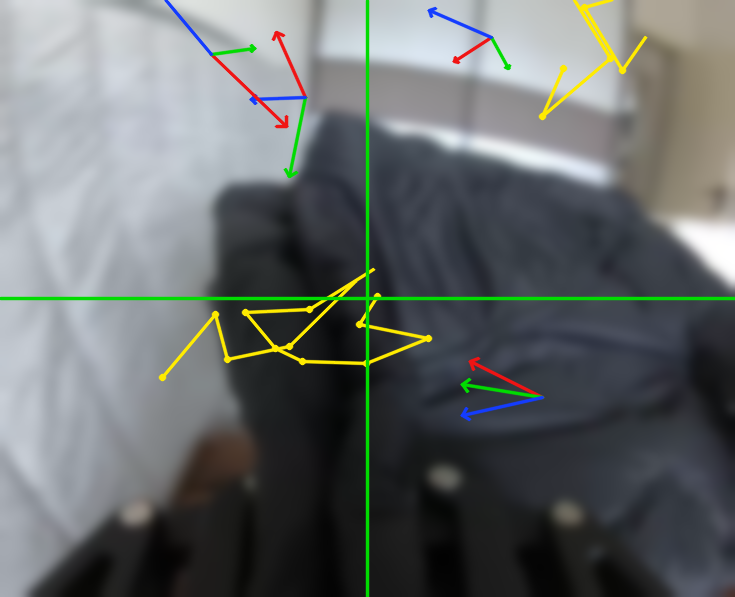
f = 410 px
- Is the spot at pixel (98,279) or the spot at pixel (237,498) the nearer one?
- The spot at pixel (98,279) and the spot at pixel (237,498) differ in depth, and the closer of them is the spot at pixel (237,498).
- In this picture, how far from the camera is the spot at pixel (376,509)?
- The distance between the lens and the spot at pixel (376,509) is 70 millimetres.
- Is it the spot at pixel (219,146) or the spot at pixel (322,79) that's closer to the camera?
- Comparing the spot at pixel (219,146) and the spot at pixel (322,79), the smaller distance from the camera belongs to the spot at pixel (219,146).
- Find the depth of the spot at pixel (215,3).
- The distance from the camera to the spot at pixel (215,3) is 738 millimetres.
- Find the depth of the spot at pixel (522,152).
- The distance between the lens and the spot at pixel (522,152) is 2001 millimetres.
